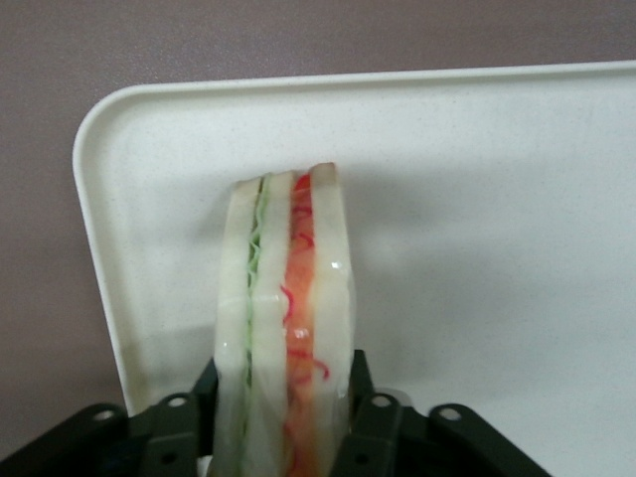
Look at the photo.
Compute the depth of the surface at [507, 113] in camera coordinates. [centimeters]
17.8 cm
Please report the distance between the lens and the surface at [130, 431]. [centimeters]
10.9 cm
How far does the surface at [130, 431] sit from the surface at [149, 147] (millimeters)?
113 mm
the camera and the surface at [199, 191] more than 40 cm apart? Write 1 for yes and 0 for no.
0
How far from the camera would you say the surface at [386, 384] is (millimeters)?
208 mm
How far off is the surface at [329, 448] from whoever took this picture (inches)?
4.8 in
